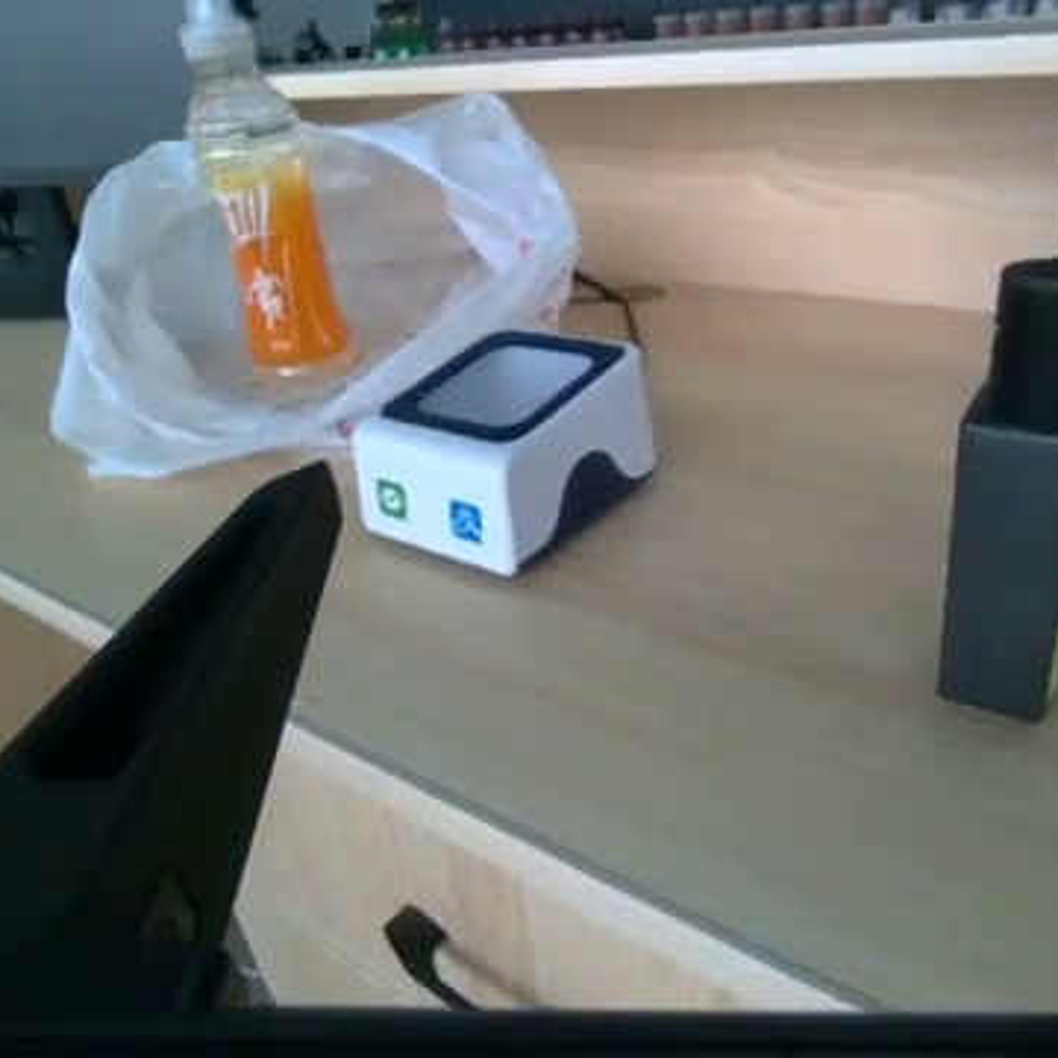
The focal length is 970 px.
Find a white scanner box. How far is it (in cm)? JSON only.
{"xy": [504, 451], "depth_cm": 39.5}
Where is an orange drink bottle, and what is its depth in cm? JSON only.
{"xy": [260, 221], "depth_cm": 61.2}
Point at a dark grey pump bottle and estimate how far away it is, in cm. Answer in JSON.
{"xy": [1030, 486], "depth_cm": 26.9}
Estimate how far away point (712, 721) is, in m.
0.340
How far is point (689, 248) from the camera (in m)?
0.781
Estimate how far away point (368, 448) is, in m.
0.433
